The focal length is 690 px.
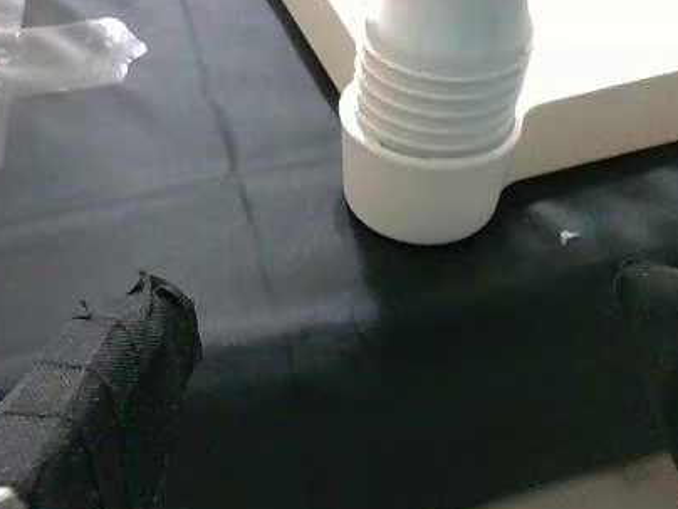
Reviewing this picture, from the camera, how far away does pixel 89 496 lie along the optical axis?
0.230 feet

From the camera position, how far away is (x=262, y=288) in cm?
21.4

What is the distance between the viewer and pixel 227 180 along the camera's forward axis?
24.7 centimetres

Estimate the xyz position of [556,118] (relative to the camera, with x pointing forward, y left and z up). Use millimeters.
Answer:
(234, -76, 47)

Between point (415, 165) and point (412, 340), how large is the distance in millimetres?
53

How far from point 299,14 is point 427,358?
6.94 inches

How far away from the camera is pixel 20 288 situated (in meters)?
0.21

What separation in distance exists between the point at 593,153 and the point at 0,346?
0.21 meters

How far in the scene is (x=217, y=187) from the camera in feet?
0.80

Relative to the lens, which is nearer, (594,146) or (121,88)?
(594,146)

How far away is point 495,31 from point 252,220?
101 millimetres

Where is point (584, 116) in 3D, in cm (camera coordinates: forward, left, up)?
(23.7, -8.7, 4.8)

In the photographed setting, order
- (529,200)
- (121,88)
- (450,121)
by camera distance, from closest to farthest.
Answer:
(450,121)
(529,200)
(121,88)

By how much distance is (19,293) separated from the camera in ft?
0.69

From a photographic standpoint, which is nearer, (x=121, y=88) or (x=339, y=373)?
(x=339, y=373)

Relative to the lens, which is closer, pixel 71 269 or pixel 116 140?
pixel 71 269

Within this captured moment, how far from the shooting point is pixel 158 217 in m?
0.23

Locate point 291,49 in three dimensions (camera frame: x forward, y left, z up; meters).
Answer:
(0.304, 0.021, 0.091)

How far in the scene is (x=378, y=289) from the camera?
21.3cm

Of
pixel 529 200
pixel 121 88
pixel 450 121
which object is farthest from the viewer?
pixel 121 88

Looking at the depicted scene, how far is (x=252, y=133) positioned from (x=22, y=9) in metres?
0.15

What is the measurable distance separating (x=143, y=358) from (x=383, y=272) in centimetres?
14.1

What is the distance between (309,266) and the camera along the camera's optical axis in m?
0.22
